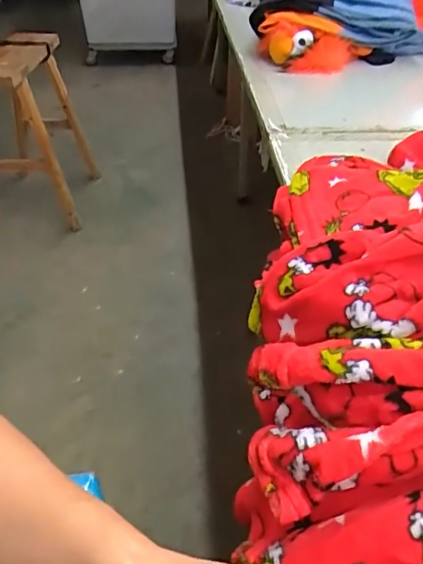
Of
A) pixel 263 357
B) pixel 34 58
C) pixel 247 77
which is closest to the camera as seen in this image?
pixel 263 357

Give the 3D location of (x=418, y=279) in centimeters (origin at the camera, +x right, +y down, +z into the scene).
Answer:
(16.6, -0.2, 39.5)

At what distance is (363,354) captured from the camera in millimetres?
354

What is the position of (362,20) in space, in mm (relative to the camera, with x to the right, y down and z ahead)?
(343, -592, 1073)

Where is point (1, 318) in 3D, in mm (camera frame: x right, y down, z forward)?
(-674, 114, 1589)

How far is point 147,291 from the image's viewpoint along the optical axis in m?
1.602

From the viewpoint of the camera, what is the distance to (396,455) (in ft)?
1.108

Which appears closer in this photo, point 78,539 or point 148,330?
point 78,539

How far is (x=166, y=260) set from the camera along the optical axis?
5.535 ft

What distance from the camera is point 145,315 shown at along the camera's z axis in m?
1.548

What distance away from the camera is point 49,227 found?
6.118 feet

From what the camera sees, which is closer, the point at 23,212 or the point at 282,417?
the point at 282,417

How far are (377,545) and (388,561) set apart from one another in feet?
0.033

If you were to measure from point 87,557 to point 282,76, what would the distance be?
1062 mm

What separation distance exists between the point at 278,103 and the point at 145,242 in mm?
758

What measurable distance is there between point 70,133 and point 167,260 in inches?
29.68

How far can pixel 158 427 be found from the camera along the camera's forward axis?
139.5 cm

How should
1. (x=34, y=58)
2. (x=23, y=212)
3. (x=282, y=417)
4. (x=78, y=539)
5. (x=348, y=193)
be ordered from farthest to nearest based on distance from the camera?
(x=23, y=212), (x=34, y=58), (x=348, y=193), (x=282, y=417), (x=78, y=539)

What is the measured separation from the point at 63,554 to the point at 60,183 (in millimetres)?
1725

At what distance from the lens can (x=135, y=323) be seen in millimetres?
1538

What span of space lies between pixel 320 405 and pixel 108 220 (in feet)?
5.228

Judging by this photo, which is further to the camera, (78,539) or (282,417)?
(282,417)

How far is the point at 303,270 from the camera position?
0.450 meters
